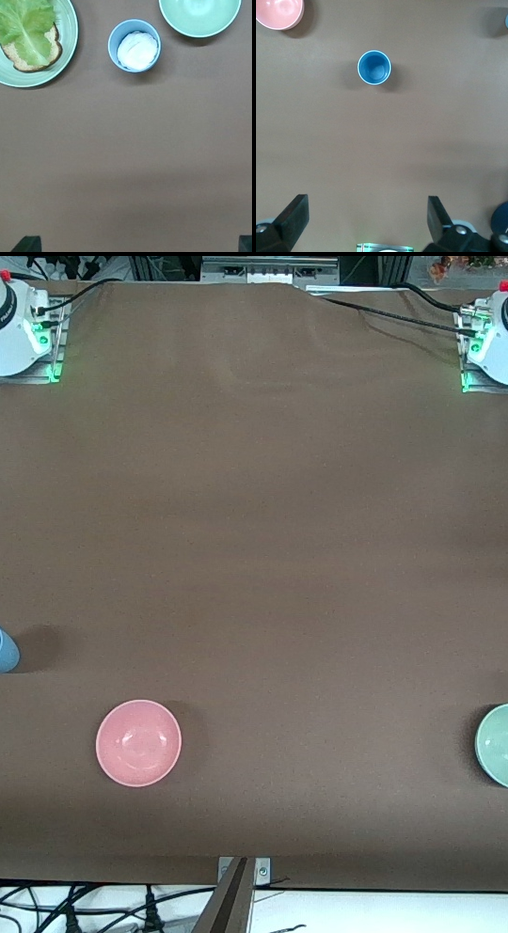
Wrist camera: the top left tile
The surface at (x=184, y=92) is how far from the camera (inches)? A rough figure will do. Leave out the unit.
23

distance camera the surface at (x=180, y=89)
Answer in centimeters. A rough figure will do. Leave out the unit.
60

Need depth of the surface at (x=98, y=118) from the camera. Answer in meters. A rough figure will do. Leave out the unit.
0.62

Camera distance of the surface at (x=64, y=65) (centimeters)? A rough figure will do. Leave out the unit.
60

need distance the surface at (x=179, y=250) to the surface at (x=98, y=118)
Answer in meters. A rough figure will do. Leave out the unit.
0.29

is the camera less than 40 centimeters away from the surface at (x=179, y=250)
No.

